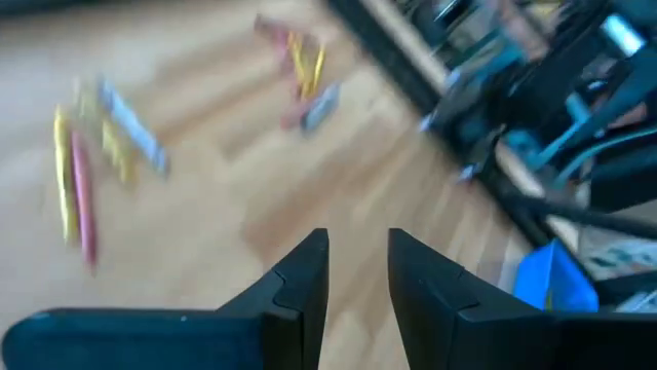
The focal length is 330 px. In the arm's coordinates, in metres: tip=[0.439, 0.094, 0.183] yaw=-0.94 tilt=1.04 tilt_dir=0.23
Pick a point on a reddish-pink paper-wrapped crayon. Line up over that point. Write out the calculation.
Reddish-pink paper-wrapped crayon: pixel (80, 159)
Where the gripper would land: (206, 331)
Offset right in the image ~ -0.114 m
Offset up in the image ~ 0.104 m
Image right, in the arm's axes = (cos(yaw), sin(yaw)) = (cos(-0.94), sin(-0.94)) = (0.590, -0.808)
Image up, in the arm's axes = (-sin(yaw), cos(yaw)) = (0.808, 0.590)
Move = offset right * image right + offset up * image up = -0.114 * (0.590, -0.808) + 0.104 * (0.808, 0.590) = (0.017, 0.153) m
Target = tip + move = (0.439, 0.094) + (0.017, 0.153) = (0.456, 0.247) m
Distance to move = sqrt(0.017**2 + 0.153**2) = 0.154 m
Lined up to begin with (within 0.02 m)? 0.154 >= 0.02, so no
